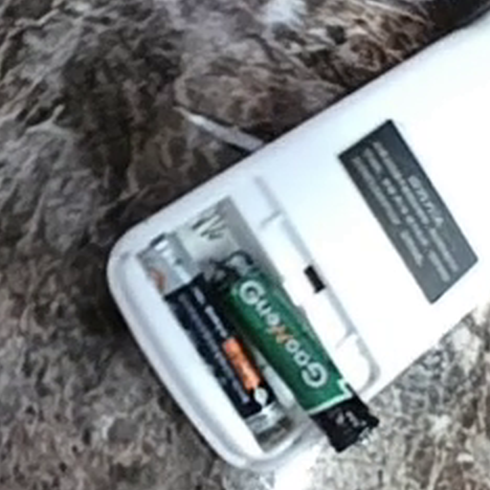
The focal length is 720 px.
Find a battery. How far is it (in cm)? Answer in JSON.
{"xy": [264, 317], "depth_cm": 13.4}
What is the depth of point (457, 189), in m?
0.150
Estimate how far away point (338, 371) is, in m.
0.131
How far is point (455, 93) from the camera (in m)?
0.154
